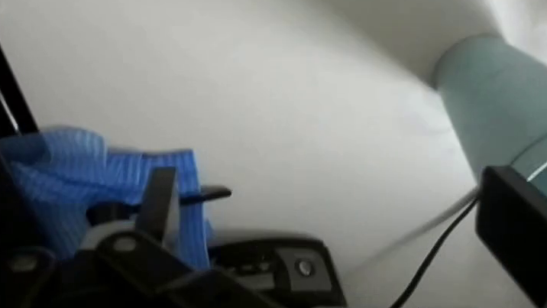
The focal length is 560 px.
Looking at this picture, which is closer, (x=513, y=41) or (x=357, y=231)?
(x=513, y=41)

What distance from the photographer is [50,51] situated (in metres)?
0.36

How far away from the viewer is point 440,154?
450mm

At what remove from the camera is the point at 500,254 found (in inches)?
6.17

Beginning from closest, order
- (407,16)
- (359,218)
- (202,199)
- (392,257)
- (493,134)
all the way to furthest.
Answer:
(493,134)
(407,16)
(202,199)
(359,218)
(392,257)

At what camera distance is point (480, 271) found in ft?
1.77

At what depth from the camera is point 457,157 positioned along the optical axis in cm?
45.3

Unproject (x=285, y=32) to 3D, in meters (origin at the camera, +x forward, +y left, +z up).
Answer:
(0.370, -0.008, 0.081)

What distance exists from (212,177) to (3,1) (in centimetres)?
19.6

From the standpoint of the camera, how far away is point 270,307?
0.09m

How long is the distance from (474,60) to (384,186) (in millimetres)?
134

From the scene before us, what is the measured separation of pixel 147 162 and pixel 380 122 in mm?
176

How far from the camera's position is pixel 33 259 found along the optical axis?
106 mm

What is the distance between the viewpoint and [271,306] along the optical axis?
9.2cm

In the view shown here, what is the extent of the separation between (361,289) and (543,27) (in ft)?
0.90

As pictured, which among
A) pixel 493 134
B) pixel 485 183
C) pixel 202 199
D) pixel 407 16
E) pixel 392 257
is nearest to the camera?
pixel 485 183

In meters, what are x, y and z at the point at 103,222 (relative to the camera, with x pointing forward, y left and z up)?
(0.406, 0.125, -0.050)

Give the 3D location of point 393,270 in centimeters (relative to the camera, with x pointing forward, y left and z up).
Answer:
(52.6, -10.7, -10.5)

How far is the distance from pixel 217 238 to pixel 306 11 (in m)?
0.21

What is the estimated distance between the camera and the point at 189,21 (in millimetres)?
356

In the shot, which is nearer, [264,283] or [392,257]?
[264,283]

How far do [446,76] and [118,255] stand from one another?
322 millimetres

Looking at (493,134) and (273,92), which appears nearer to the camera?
(493,134)
